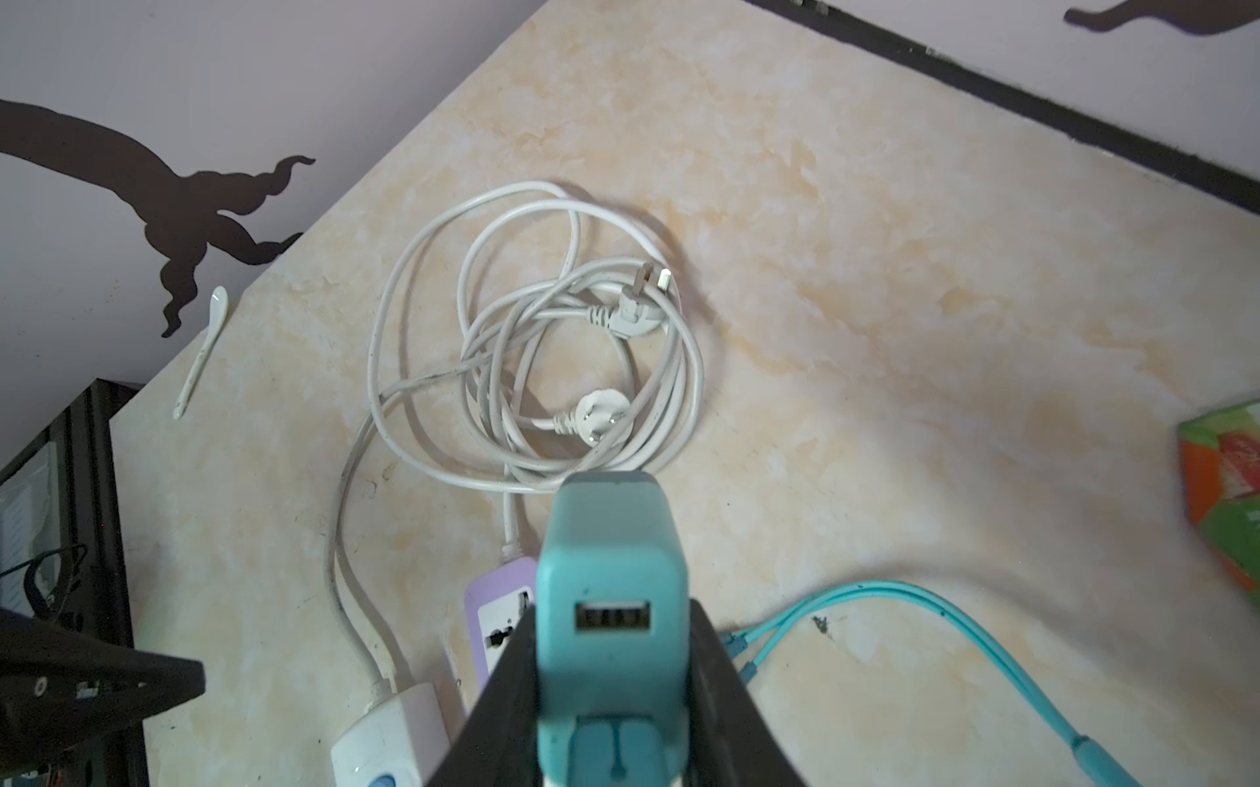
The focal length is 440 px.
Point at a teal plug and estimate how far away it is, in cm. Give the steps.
Pixel: (614, 613)
Edge pixels: (537, 629), (689, 629)
Span in the image = 689 - 537 = 152 px
Physical span ≈ 2.5 cm
Depth = focal length · physical span / span in the image = 440 · 2.5 / 152 = 7.2 cm
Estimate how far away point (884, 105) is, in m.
0.303
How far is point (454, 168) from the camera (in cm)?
42.1
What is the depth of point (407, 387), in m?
0.317
